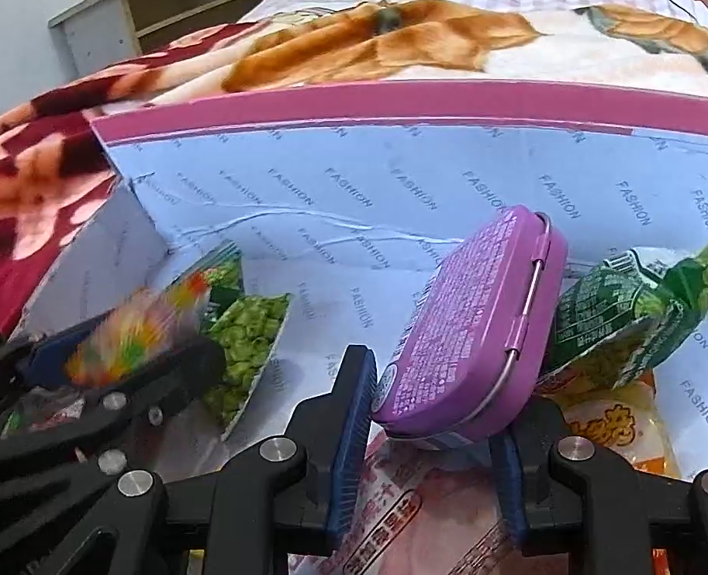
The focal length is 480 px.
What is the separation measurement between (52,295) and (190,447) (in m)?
0.104

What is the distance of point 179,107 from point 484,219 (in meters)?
0.131

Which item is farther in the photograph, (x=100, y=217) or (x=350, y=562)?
(x=100, y=217)

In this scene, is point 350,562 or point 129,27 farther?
point 129,27

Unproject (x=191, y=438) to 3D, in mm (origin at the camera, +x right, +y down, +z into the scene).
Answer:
(-59, 54, 158)

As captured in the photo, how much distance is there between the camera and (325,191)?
190mm

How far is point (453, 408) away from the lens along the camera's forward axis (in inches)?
3.27

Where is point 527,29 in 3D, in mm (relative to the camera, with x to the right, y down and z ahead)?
(193, -297, 465)

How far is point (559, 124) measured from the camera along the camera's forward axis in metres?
0.129

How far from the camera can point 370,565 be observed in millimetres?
95

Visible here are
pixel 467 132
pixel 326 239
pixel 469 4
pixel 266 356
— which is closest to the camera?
pixel 467 132

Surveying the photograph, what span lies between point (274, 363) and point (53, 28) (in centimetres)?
165.8

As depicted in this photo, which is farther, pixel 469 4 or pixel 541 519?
pixel 469 4

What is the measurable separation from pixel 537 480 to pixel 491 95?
109 mm

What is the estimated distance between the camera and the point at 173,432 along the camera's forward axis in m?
0.151

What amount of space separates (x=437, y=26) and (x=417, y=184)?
16.84 inches

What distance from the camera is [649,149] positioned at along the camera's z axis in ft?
0.398

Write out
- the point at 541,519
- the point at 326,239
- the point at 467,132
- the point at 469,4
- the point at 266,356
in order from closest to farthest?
1. the point at 541,519
2. the point at 467,132
3. the point at 266,356
4. the point at 326,239
5. the point at 469,4

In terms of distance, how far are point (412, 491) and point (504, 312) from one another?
0.048 m

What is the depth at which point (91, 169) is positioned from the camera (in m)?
0.386

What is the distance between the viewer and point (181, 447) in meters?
0.153

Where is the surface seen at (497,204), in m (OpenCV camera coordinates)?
(0.052, -0.030, 0.166)

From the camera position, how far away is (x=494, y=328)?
0.085 m
